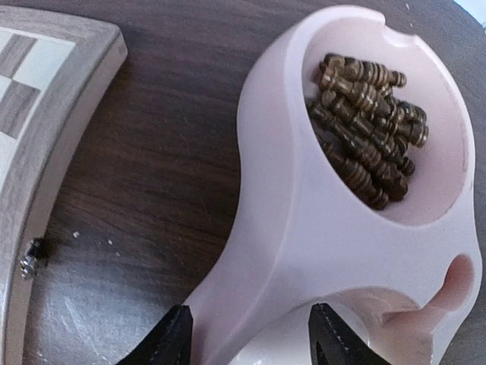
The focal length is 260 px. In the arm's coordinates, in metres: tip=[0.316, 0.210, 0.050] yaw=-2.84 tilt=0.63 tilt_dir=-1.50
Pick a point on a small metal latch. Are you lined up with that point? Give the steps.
Small metal latch: pixel (29, 261)
Going straight down, the gripper lands at: (250, 318)
Gap right in the picture ≈ -0.116 m
Gap up in the picture ≈ 0.014 m
Picture right, in the arm's axes = (cos(yaw), sin(yaw)) = (cos(-2.84), sin(-2.84)) = (-0.955, -0.297)
Picture up, in the arm's axes = (-sin(yaw), cos(yaw)) = (0.297, -0.955)
Move = gap right × picture right + gap up × picture up = -0.116 × (-0.955, -0.297) + 0.014 × (0.297, -0.955) = (0.115, 0.021) m
New position = tip + move = (0.316, 0.210) + (0.115, 0.021) = (0.431, 0.231) m
Length of the move = √(0.115² + 0.021²) = 0.117 m
Lined up (within 0.02 m)? 0.117 ≥ 0.02, so no
